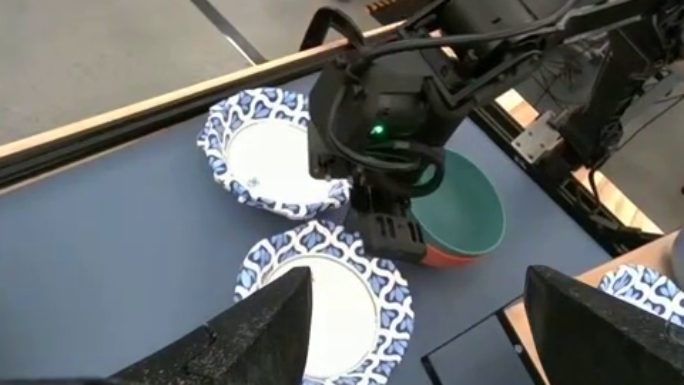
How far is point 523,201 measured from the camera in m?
0.741

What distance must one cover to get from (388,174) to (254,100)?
0.862 feet

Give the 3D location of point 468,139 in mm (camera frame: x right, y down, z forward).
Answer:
(219, -92, 786)

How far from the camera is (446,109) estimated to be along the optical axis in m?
0.325

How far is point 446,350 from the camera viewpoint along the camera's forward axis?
20.46 inches

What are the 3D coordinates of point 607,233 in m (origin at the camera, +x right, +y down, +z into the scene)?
(0.451, 0.069, 0.745)

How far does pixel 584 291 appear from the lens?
0.276 ft

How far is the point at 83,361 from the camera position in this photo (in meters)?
0.392

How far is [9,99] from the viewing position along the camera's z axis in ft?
4.821

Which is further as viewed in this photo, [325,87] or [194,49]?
[194,49]

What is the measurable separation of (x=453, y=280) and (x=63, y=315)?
0.423 metres

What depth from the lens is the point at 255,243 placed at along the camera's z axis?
51.5cm

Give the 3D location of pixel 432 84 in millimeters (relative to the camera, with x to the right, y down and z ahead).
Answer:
(64, -75, 322)

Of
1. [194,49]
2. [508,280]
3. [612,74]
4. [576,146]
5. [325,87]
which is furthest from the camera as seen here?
[194,49]

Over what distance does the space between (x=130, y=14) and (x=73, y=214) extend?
1673 mm

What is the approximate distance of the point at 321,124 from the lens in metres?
0.351

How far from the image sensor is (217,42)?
196.9cm

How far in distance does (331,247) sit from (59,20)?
1.675m

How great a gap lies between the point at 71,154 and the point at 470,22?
0.409 meters

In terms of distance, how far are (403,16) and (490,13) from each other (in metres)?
2.463

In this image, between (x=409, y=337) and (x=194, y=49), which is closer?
(x=409, y=337)

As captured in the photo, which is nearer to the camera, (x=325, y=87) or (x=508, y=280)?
(x=325, y=87)

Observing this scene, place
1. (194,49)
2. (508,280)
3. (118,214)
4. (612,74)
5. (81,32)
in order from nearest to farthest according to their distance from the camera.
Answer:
(118,214)
(612,74)
(508,280)
(81,32)
(194,49)
